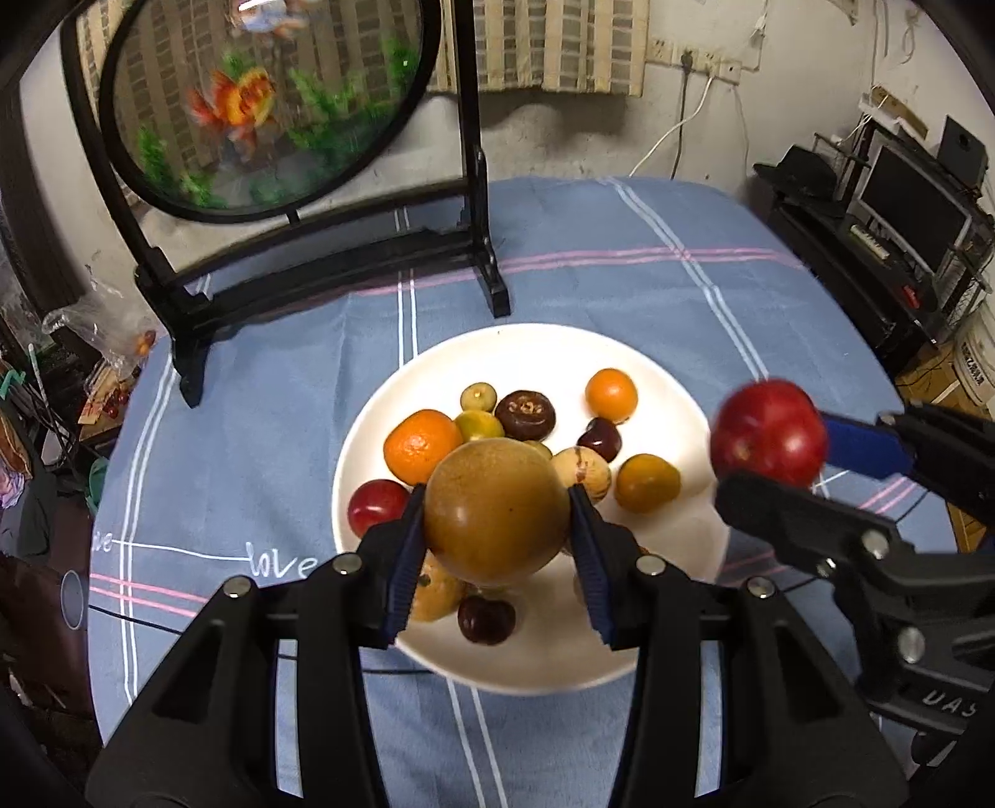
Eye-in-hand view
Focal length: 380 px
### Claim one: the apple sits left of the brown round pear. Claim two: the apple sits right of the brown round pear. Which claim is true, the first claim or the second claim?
the second claim

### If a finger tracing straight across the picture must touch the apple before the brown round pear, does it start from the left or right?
right

